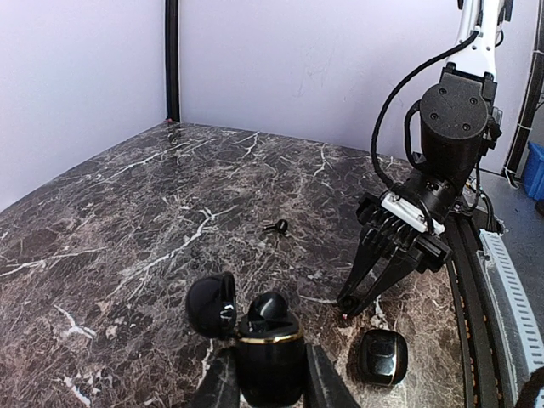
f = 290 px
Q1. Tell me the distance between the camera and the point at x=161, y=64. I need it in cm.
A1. 76.3

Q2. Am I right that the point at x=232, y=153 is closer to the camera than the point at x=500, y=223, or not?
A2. No.

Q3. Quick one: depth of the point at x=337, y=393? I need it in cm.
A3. 6.3

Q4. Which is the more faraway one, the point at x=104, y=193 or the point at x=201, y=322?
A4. point at x=104, y=193

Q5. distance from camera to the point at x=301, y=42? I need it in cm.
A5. 66.1

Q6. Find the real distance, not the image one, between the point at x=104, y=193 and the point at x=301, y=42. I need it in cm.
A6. 57.9

